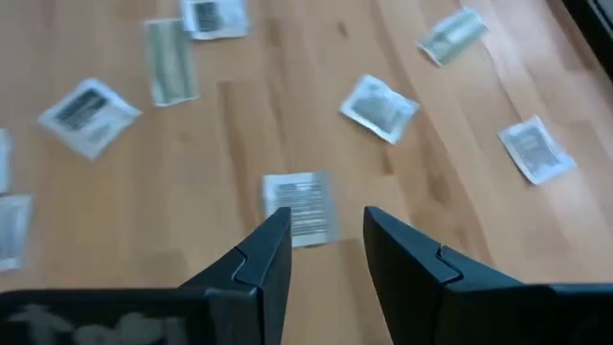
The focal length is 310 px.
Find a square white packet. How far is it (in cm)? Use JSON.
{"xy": [90, 116], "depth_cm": 24.5}
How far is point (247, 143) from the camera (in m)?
0.256
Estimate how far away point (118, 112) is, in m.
0.249
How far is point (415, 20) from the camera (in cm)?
32.4
